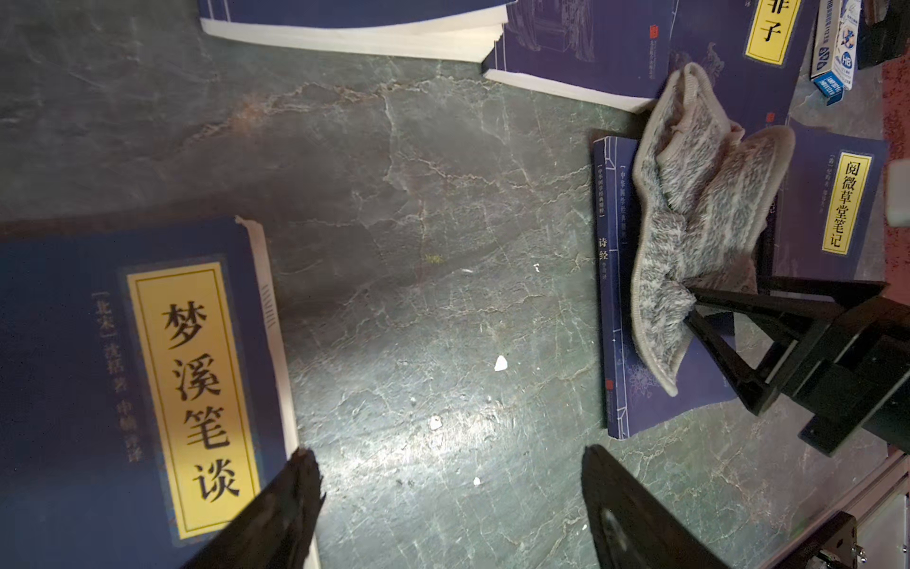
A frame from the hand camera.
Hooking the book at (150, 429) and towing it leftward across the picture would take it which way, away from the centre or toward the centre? away from the centre
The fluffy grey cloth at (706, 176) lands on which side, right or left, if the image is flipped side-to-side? left
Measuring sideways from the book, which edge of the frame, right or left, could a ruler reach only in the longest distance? right
